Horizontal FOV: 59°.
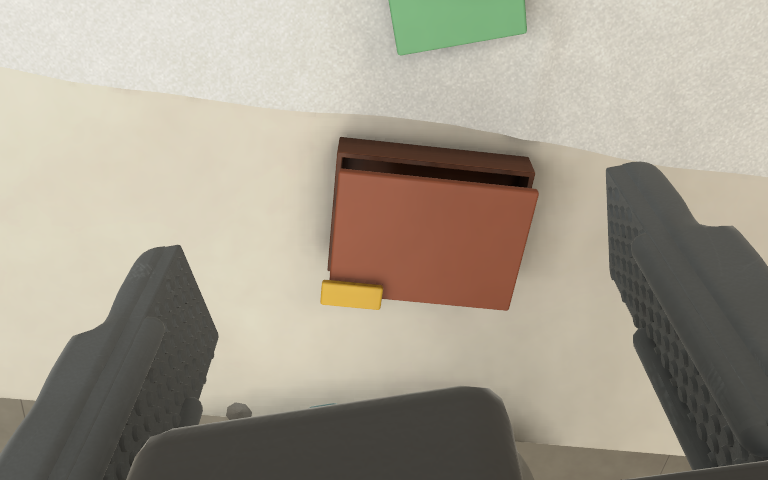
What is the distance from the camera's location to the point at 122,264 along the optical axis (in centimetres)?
55.6

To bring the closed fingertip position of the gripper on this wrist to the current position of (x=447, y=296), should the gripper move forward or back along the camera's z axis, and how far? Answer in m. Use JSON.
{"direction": "forward", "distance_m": 0.341}

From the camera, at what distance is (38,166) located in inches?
20.15

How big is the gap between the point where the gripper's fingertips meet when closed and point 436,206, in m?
0.30

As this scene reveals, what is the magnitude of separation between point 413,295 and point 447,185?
0.302 feet

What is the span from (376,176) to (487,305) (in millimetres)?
132

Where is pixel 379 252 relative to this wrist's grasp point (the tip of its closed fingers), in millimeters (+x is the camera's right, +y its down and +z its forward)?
(-6, 5, 321)

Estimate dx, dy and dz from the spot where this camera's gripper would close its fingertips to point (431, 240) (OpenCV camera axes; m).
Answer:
(0.030, -0.004, 0.316)

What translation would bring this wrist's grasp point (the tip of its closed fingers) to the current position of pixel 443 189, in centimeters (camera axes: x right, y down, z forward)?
(3.6, -3.7, 29.5)

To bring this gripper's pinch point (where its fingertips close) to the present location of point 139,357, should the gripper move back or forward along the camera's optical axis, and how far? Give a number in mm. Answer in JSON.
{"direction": "back", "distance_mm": 35}

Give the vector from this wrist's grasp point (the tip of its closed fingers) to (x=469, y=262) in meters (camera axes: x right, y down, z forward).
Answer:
(0.057, 0.012, 0.325)

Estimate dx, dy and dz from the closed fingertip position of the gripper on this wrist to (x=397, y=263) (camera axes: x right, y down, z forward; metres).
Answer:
(0.006, 0.013, 0.326)

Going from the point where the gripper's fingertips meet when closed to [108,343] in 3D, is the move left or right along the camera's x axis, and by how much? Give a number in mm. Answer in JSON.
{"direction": "left", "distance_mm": 54}

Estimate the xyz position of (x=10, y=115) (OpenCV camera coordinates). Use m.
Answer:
(-0.268, -0.089, 0.491)

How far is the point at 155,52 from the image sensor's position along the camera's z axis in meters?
0.47

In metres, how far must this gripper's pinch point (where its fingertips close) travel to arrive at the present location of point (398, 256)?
0.32

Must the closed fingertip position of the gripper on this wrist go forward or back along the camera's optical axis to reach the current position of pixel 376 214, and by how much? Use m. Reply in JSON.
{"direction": "forward", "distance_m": 0.305}

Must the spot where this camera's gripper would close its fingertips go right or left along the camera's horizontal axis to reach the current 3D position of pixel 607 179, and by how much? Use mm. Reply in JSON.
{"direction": "right", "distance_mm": 44}

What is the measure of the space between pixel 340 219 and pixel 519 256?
12.8cm

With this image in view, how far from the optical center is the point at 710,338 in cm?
9.8
